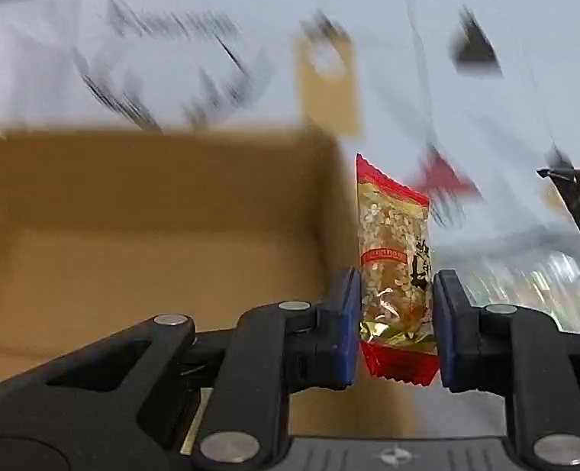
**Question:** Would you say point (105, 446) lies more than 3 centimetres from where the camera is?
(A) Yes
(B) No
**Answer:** A

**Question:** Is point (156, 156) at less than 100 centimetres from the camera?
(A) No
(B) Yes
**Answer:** B

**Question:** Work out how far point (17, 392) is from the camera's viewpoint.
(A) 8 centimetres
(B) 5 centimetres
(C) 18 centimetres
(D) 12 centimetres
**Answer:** A

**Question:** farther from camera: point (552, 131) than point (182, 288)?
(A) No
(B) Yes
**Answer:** B

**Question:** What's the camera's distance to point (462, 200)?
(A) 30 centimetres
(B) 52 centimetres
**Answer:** B

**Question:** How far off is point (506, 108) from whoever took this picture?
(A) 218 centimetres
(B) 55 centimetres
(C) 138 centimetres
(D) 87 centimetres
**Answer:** B

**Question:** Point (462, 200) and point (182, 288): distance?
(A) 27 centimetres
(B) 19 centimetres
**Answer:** A

